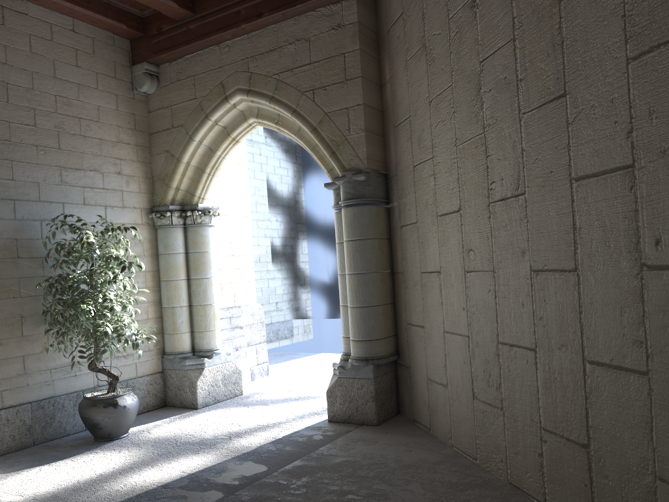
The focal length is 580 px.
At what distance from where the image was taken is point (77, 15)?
441 centimetres

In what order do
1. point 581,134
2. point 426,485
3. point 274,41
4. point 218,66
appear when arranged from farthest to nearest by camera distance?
point 218,66, point 274,41, point 426,485, point 581,134

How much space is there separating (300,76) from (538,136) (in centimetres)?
230

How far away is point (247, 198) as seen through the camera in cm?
615

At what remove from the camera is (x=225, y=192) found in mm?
5862

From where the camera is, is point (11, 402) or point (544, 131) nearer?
point (544, 131)

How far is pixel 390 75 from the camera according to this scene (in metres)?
4.00

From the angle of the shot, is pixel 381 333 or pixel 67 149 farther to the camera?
pixel 67 149

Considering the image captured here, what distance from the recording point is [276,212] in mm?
6694

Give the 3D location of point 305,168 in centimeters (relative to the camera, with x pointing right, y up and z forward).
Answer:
(-32, 122, 646)

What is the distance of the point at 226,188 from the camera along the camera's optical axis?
587 cm

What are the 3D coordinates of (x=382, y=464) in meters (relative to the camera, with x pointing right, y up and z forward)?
(0.26, -1.03, 3.19)

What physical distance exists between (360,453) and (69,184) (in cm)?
294

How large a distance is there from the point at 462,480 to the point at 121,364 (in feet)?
9.85

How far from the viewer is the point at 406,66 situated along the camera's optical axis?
371 centimetres

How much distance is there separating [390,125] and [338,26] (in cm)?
77

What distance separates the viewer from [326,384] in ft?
18.3

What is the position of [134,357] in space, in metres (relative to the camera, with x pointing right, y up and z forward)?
(-1.66, -0.66, 4.81)

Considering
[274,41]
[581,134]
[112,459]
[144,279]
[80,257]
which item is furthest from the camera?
[144,279]

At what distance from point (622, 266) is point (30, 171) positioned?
3887mm

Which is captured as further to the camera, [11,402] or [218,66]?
[218,66]

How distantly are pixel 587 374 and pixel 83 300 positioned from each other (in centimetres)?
302

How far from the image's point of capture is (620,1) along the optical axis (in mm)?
1886
